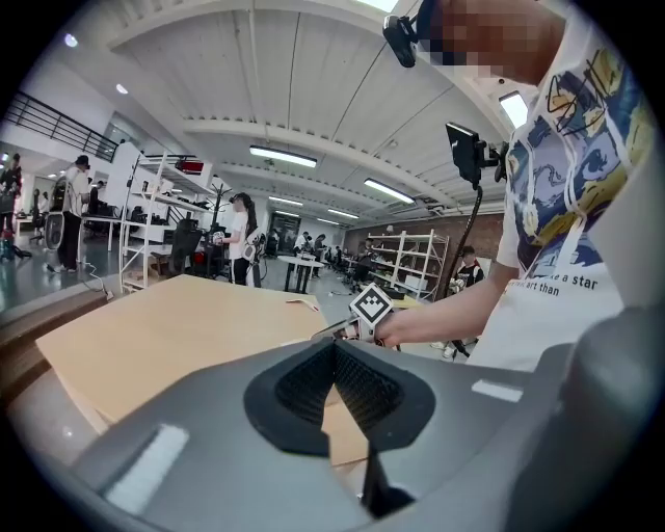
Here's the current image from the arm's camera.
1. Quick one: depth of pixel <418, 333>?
Maybe 0.28 m.
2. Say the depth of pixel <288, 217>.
Around 5.15 m.
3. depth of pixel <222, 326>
Around 0.54 m.
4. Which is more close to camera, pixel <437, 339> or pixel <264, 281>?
Should be pixel <437, 339>.
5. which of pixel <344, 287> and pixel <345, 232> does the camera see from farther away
I'd go with pixel <345, 232>.
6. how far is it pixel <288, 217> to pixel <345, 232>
It's about 2.08 m.
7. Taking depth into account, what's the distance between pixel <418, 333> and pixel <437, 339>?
Approximately 0.05 m.
